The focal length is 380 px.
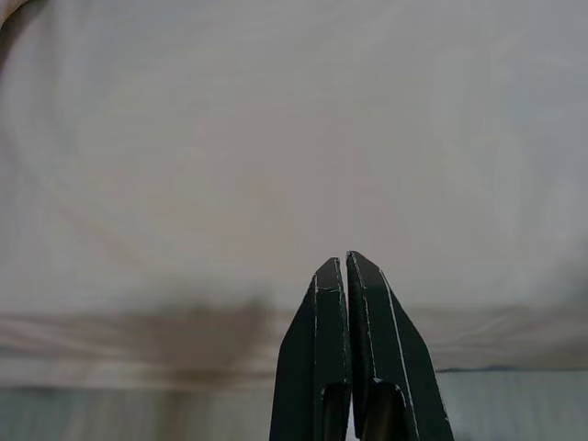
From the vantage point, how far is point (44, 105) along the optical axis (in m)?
0.365

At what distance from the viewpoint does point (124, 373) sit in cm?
34.6

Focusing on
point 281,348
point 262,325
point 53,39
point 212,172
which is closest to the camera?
point 281,348

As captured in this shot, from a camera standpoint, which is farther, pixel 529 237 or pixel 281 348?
pixel 529 237

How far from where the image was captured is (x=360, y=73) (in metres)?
0.376

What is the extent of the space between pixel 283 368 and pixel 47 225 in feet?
0.990

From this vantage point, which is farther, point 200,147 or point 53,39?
point 53,39

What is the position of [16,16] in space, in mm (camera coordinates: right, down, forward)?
(-326, -235, 434)

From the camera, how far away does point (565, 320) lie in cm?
26.9

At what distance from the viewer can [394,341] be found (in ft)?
0.247

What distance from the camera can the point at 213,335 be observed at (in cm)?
28.3

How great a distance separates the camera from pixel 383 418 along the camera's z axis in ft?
0.234

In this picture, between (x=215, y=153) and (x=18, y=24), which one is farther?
(x=18, y=24)

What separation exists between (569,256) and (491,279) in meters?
0.061

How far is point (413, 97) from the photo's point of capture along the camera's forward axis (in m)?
0.356

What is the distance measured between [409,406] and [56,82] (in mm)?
449

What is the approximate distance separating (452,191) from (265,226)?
15.3cm

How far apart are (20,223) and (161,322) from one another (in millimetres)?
145

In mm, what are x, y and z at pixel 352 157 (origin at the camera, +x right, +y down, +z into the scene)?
(46, -53, 324)

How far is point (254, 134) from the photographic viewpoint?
0.342 m

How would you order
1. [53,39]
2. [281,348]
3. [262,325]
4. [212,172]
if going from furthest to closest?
[53,39] → [212,172] → [262,325] → [281,348]

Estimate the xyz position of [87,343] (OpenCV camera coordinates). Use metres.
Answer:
(-0.165, 0.097, 0.291)

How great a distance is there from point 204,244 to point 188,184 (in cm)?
6.0
